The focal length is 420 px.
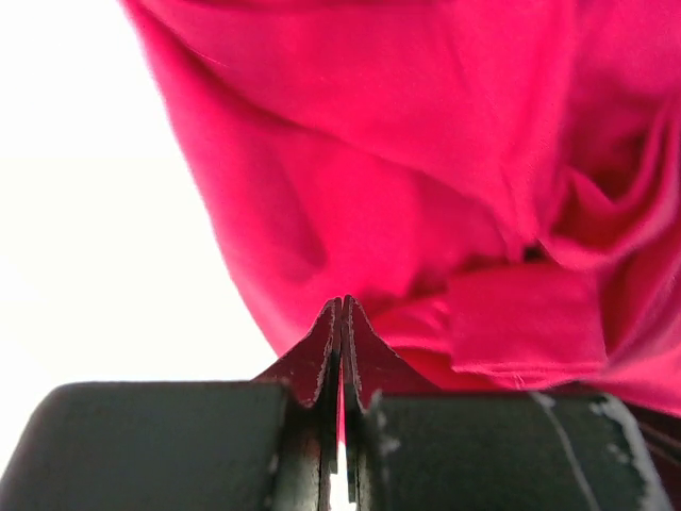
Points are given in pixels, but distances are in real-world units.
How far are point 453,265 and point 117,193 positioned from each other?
13.1 cm

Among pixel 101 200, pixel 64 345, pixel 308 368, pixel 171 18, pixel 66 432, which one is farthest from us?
pixel 64 345

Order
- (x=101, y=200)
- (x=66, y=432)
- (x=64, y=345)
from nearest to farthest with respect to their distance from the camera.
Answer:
(x=66, y=432) < (x=101, y=200) < (x=64, y=345)

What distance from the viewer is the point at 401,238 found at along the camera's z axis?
16.8 cm

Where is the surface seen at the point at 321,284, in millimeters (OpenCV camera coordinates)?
(-10, 11, 173)

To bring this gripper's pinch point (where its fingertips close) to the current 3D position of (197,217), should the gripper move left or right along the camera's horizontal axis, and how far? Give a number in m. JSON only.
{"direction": "left", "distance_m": 0.053}

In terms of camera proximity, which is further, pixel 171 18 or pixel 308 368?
pixel 171 18

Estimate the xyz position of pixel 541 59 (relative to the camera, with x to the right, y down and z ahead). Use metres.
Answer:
(0.062, -0.064, 0.133)

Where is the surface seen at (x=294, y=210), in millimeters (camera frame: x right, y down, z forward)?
(-20, -18, 162)

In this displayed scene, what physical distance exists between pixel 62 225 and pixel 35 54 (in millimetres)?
56

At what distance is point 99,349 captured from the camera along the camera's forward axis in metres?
0.18

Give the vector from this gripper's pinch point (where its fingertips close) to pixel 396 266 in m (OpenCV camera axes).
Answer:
(0.022, -0.015, 0.023)

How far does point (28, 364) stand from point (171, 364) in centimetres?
5.9

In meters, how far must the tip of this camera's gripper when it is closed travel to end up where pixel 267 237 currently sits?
0.04

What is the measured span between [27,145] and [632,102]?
0.20m

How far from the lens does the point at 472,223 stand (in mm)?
167

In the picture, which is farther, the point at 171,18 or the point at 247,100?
the point at 247,100

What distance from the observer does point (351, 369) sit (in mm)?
87

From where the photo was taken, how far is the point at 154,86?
0.13 metres

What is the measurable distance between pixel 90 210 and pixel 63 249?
0.068ft

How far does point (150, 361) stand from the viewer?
18.4 centimetres

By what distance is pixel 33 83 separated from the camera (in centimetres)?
12.3

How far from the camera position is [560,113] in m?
0.14

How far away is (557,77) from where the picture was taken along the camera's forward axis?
0.441ft

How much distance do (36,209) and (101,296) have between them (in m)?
0.04

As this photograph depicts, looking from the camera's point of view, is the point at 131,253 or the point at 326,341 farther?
the point at 131,253

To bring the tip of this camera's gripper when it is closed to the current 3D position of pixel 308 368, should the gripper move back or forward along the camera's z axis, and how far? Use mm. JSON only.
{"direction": "back", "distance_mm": 63}
